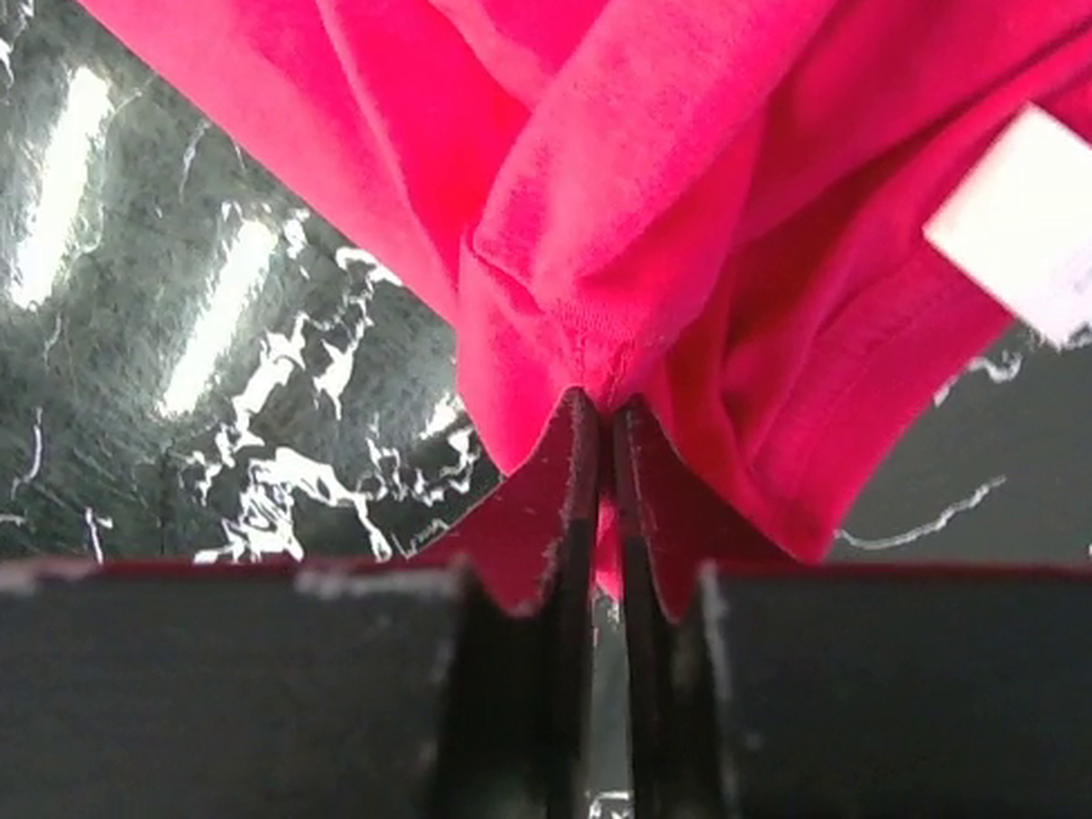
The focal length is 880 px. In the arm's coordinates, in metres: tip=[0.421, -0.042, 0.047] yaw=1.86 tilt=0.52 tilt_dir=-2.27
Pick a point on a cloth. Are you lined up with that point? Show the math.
Cloth: pixel (635, 39)
Where the gripper would land: (664, 311)
Gap right in the image ≈ 0.003 m
Gap up in the image ≈ 0.061 m
Image right, in the arm's axes = (cos(yaw), sin(yaw)) = (cos(1.86), sin(1.86)) = (-0.285, 0.958)
Image up, in the arm's axes = (-sin(yaw), cos(yaw)) = (-0.958, -0.285)
Move = gap right * image right + gap up * image up = 0.003 * (-0.285, 0.958) + 0.061 * (-0.958, -0.285) = (-0.059, -0.015) m
Goal = tip + move = (0.421, -0.042) + (-0.059, -0.015) = (0.362, -0.057) m
Length of the move = sqrt((-0.059)^2 + (-0.015)^2) = 0.061 m
Lined up (within 0.02 m)? 0.061 >= 0.02, so no
